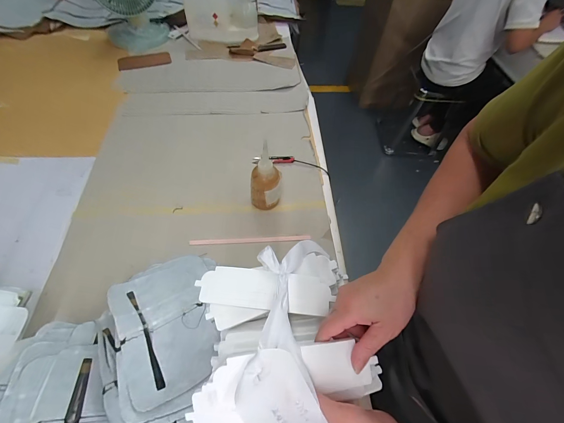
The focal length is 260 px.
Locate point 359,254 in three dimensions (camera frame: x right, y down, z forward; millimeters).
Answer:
(518, 290, 1771)

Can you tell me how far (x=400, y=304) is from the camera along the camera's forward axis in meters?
0.29

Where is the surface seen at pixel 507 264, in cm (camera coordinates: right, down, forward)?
(15.3, 3.6, 17.9)

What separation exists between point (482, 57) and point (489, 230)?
161.6cm

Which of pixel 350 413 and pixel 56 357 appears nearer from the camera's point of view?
pixel 350 413

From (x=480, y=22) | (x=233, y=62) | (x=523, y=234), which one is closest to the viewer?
(x=523, y=234)

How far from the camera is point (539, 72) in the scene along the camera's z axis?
0.25m

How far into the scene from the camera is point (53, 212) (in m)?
0.56

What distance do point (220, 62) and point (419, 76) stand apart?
139.7cm

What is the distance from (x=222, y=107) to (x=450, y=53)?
127.8 cm

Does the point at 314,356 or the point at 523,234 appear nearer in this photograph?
the point at 523,234

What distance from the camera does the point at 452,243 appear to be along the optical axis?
23.4 cm

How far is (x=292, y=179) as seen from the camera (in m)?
0.65

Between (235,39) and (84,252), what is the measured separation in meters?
0.88

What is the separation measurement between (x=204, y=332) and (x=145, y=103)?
639 millimetres

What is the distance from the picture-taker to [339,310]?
300 mm

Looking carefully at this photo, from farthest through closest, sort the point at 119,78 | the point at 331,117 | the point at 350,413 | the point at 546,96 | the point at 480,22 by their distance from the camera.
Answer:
the point at 331,117 > the point at 480,22 > the point at 119,78 > the point at 350,413 > the point at 546,96

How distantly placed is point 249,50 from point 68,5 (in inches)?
28.97

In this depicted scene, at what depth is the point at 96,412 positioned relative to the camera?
33.5cm

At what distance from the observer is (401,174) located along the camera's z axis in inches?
71.16

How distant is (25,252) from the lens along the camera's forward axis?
0.51 m

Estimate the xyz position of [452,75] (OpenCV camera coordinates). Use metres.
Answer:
(0.896, -0.714, 1.381)

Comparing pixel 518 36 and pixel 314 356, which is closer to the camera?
pixel 314 356
